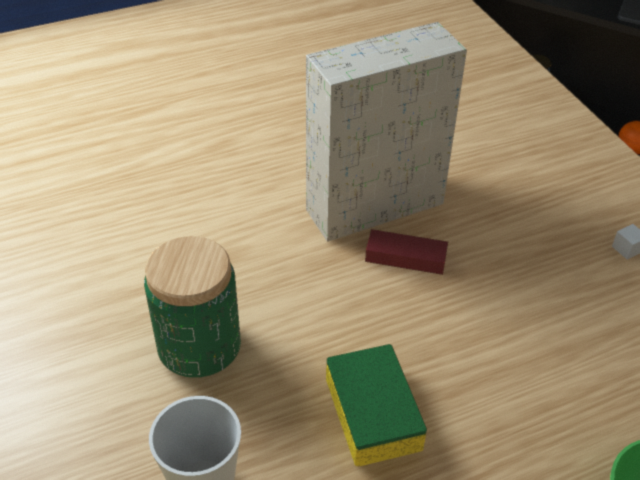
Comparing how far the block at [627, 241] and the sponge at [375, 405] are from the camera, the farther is the block.
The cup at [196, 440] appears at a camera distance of 791 millimeters.
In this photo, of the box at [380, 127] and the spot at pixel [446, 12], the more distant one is the spot at pixel [446, 12].
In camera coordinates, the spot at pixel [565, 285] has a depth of 974 millimeters.
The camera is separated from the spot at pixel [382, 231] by 1002 millimeters.
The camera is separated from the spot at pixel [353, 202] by 991 millimeters.
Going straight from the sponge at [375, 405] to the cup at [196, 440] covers 170 millimeters.
